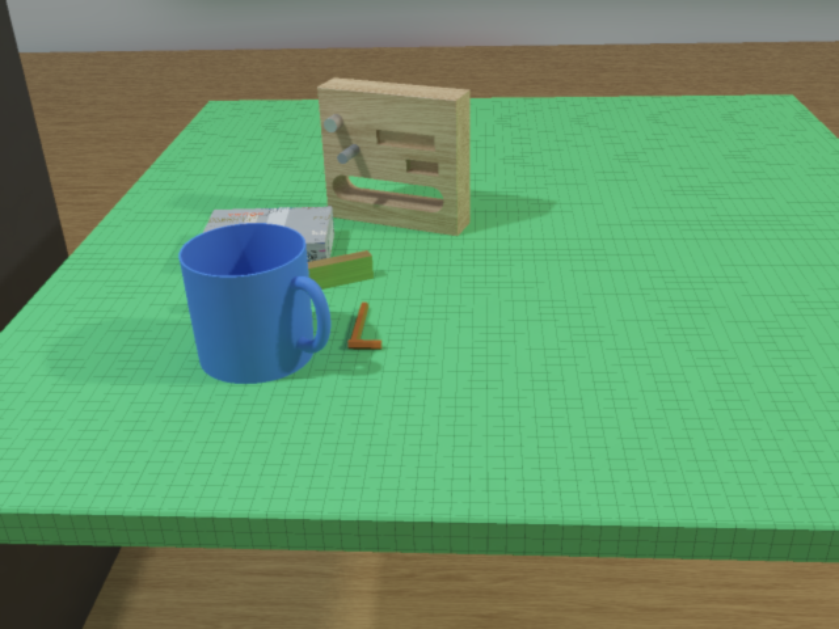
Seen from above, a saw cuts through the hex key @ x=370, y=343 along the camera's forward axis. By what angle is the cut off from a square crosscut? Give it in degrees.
85
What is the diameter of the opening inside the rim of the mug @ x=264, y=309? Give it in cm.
9.1
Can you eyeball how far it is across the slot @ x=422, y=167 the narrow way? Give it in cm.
1.4
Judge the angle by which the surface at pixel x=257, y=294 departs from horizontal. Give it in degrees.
90
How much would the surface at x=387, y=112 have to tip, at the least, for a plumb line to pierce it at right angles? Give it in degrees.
90
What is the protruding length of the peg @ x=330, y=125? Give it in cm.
1.5
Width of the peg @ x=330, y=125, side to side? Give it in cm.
1.4
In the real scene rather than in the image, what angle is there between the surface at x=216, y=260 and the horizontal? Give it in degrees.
90
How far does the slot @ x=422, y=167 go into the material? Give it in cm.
1.0
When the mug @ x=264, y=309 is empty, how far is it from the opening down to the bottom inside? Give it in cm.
8.8
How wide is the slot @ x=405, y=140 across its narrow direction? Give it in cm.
1.5
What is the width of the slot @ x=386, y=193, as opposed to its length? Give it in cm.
2.7
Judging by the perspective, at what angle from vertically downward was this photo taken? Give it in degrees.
60
